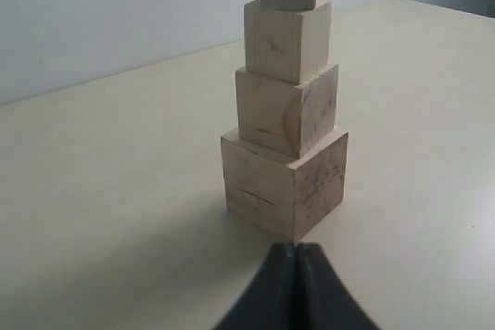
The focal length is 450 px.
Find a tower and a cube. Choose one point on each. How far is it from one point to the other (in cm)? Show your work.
Tower: at (285, 154), depth ≈ 36.5 cm
Cube: at (285, 194), depth ≈ 36.2 cm
Difference across the image ≈ 3.2 cm
Depth difference = 36.5 - 36.2 = 0.3 cm
Straight-line distance = √(difference across the image² + depth difference²) = √(3.2² + 0.3²) = 3.2 cm
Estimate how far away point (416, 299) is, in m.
0.334
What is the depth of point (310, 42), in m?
0.335
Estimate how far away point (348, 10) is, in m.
1.012
